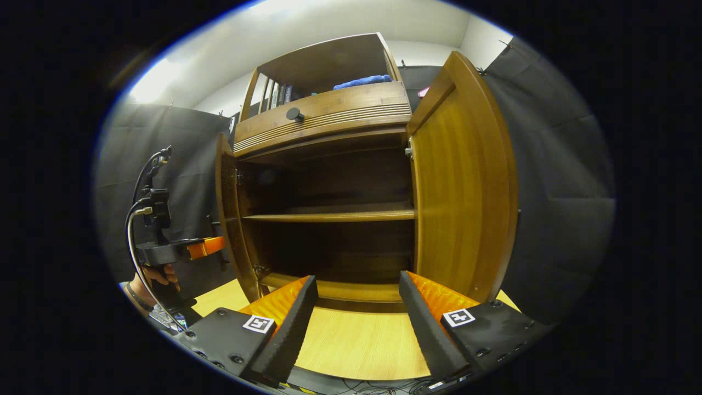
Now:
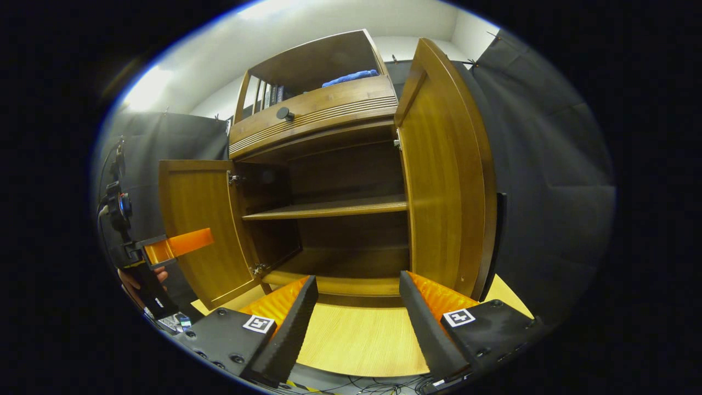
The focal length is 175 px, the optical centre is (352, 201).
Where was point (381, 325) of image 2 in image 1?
[381, 330]
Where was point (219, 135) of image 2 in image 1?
[221, 132]
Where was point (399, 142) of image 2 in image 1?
[411, 151]
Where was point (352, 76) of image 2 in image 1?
[365, 80]
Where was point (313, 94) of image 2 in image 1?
[324, 96]
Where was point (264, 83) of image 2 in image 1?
[272, 82]
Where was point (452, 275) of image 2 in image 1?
[464, 283]
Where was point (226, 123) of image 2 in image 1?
[229, 120]
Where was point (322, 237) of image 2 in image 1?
[323, 241]
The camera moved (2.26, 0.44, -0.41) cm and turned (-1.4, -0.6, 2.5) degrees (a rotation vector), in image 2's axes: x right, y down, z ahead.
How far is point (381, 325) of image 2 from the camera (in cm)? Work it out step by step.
Match in image 1: (381, 330)
Lens distortion: too large to triangulate
Depth ≈ 38.0 cm
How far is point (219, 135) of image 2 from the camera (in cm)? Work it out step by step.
Match in image 1: (221, 132)
Lens distortion: too large to triangulate
Depth ≈ 111.3 cm
